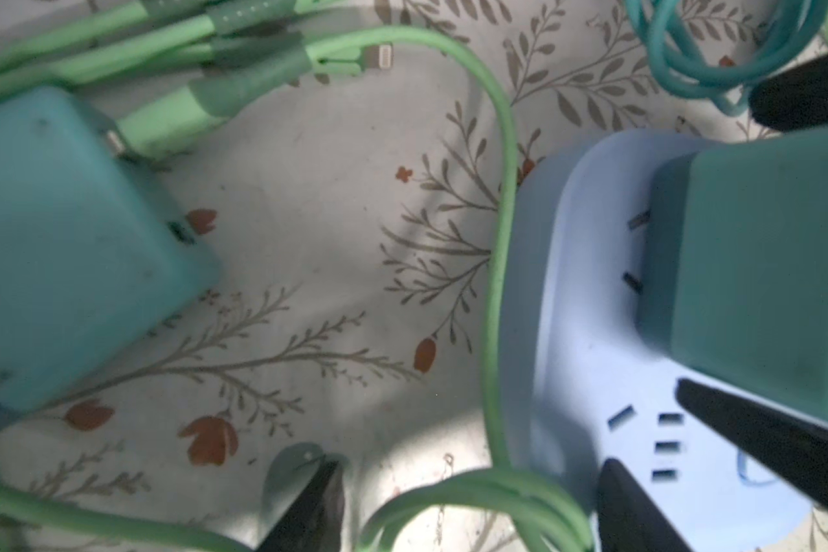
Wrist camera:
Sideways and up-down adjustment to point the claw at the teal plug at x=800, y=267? 4.9 centimeters right, then 5.5 centimeters up.
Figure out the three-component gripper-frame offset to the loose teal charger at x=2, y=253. 7.2 centimeters left, then 5.5 centimeters up, then 0.0 centimeters back.
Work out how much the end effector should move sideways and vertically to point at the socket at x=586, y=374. 2.8 centimeters right, then 1.9 centimeters up.
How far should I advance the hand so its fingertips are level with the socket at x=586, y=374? 1.3 centimeters.
